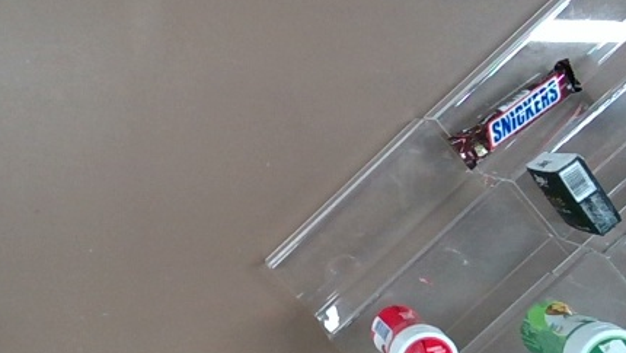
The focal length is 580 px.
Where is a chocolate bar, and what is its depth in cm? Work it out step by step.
Position in the image: (535, 98)
Endpoints: (459, 153), (574, 74)
Size in the image = √((574 − 459)² + (153 − 74)²) = 140 px
Actual size ≈ 13.5 cm
Depth = focal length × actual size ÷ size in the image = 580 × 13.5 ÷ 140 = 55.9 cm
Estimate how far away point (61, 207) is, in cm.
61.5
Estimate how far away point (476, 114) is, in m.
0.601
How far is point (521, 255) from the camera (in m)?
0.615
